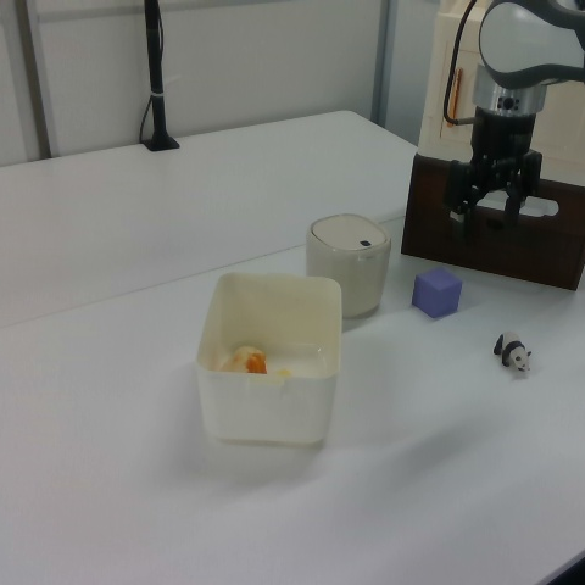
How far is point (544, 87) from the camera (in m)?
0.88
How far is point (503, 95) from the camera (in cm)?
86.9
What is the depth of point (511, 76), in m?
0.75
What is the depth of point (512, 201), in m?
1.00
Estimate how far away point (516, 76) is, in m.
0.74
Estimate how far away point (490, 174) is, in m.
0.93
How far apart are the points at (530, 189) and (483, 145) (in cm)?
12.0
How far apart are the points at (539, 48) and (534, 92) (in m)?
0.16
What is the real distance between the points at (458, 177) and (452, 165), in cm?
1.9
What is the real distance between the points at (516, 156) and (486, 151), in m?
0.04
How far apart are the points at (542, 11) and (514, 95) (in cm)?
16.5
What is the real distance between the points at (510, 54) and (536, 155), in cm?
25.9
